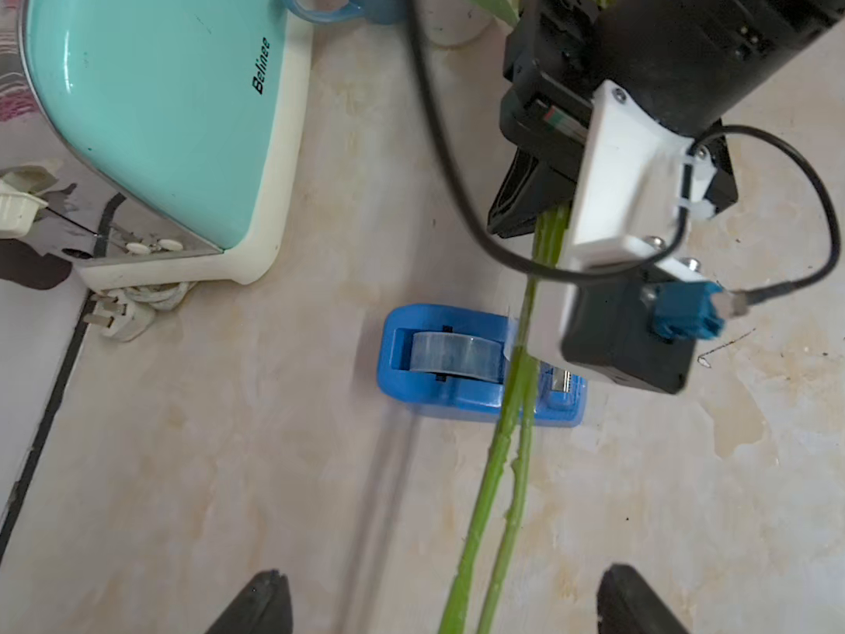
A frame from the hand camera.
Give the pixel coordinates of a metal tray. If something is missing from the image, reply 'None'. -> None
